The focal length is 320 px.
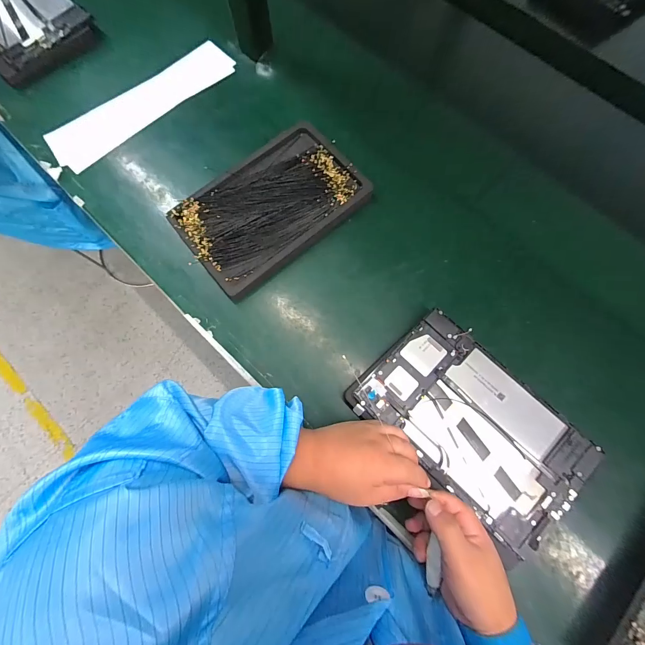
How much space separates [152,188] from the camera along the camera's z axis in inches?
18.21

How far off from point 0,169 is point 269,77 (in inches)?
23.62

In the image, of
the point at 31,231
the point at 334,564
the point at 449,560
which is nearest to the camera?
the point at 334,564

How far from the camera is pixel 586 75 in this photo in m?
0.49

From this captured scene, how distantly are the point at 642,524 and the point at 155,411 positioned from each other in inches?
19.51

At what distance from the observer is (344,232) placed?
443mm

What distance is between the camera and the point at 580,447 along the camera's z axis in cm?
34.5

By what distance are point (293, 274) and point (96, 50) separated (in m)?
0.53

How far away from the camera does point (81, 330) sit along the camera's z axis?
1.20 metres

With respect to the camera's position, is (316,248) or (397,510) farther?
(316,248)

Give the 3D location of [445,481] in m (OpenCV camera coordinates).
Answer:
(0.132, 0.171, 0.346)

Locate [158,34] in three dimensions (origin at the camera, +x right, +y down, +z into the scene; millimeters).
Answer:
(-286, -503, 562)

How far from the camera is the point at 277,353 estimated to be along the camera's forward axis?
411 millimetres

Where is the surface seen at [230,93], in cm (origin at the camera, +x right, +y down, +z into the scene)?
(-14.7, -36.6, 51.4)

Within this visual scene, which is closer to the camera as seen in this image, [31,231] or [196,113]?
[196,113]

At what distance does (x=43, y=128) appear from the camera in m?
0.50

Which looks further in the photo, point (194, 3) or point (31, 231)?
point (31, 231)

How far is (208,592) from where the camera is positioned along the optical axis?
0.554 feet

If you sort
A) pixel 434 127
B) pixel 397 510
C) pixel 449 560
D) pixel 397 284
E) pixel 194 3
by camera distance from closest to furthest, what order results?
pixel 449 560, pixel 397 510, pixel 397 284, pixel 434 127, pixel 194 3

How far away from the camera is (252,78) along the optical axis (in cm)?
51.6

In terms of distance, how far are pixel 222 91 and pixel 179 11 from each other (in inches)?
8.35

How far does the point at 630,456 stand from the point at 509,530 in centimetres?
16.6

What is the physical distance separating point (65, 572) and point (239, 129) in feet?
1.77
